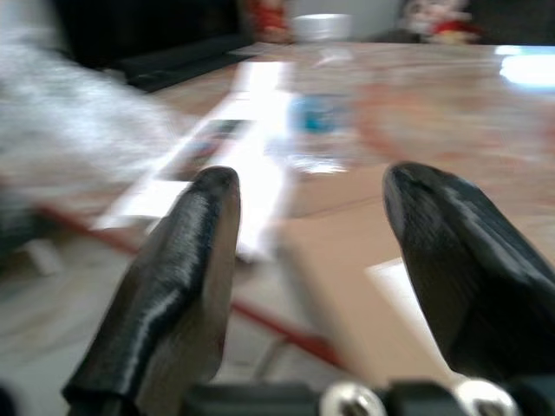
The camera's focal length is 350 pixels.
- Need depth of the white box @ <217, 139> from the camera. Measure in mm. Reply in plain English.
- The white box @ <217, 139> is at a depth of 345 mm.
- Tell me if the surface at <406, 178> is farther away than the surface at <154, 183>. (yes/no)
- No
- Compute the norm of the vector from the surface at <331, 340> to the white box @ <217, 139>. Measure in mm. Reply in plain English.
- The vector from the surface at <331, 340> to the white box @ <217, 139> has a length of 222 mm.
- Estimate depth: the surface at <266, 247>. Measure in mm. Reply in plain English.
- From the look of it, the surface at <266, 247> is 244 mm from the camera.
